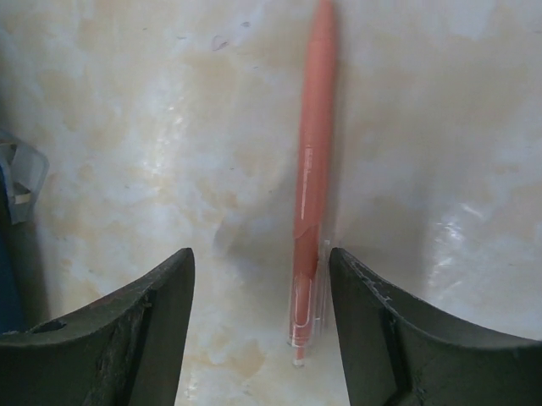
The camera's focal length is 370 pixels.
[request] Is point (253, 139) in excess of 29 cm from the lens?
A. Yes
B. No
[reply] B
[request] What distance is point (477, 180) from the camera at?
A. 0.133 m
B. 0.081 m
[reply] A
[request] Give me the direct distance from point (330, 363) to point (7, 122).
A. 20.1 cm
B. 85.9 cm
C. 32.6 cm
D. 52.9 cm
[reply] A
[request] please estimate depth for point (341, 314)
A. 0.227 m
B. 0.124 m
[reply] B
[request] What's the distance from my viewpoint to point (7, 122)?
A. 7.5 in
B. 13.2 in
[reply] A
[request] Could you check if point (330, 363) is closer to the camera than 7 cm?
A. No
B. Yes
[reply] A
